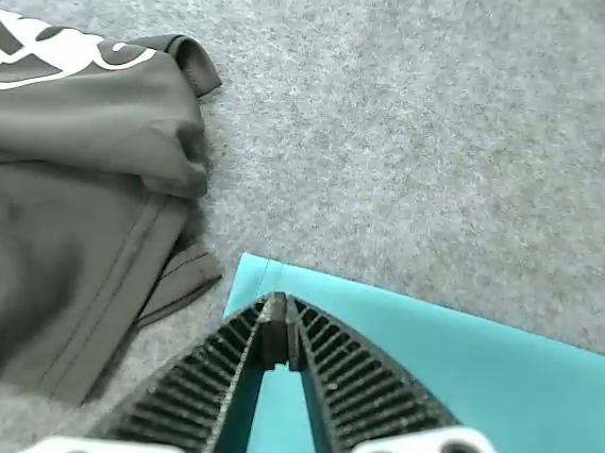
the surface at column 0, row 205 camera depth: 18.4 centimeters.
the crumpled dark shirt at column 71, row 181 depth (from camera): 19.0 centimeters.
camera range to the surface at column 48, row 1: 22.9 centimeters.
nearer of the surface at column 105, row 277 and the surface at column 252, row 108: The surface at column 105, row 277.
